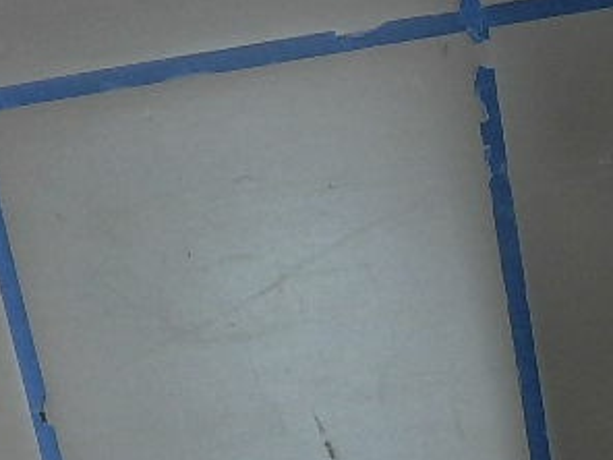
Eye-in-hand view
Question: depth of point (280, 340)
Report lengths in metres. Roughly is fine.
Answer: 0.47 m

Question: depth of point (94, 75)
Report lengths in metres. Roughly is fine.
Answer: 0.46 m

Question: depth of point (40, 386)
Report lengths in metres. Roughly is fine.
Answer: 0.50 m

